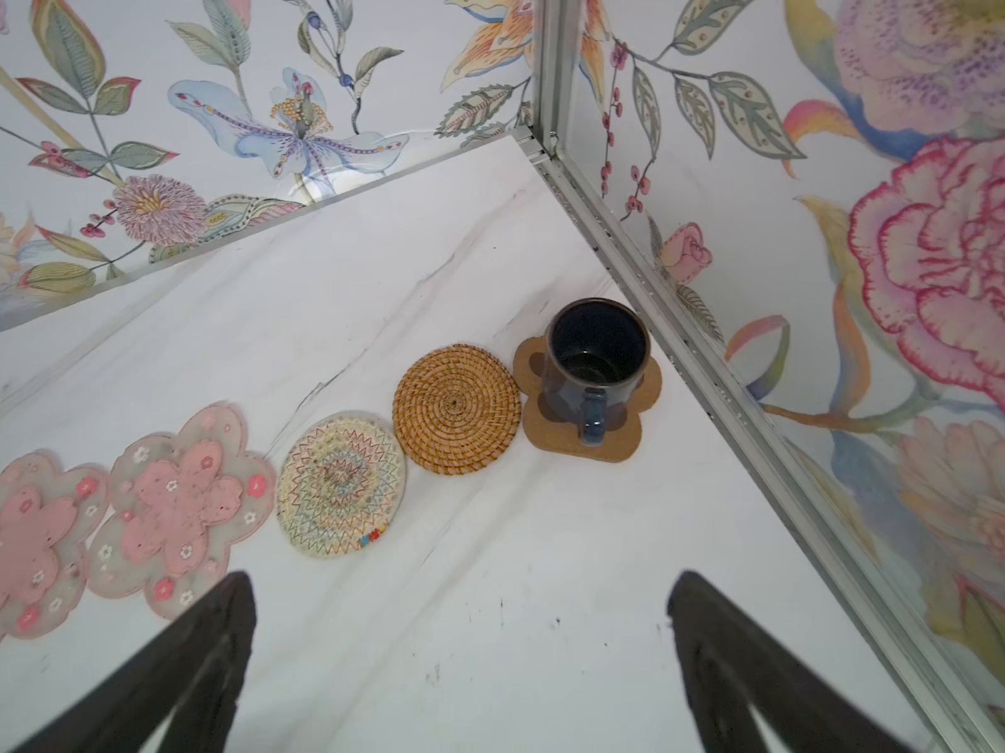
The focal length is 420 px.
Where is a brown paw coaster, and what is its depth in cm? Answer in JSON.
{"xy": [550, 432], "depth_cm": 32.9}
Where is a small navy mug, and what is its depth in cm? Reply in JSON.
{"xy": [596, 341], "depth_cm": 31.2}
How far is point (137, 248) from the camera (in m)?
0.498
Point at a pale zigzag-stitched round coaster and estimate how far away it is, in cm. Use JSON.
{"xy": [345, 464], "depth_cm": 33.9}
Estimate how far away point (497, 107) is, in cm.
52.1
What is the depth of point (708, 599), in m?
0.082
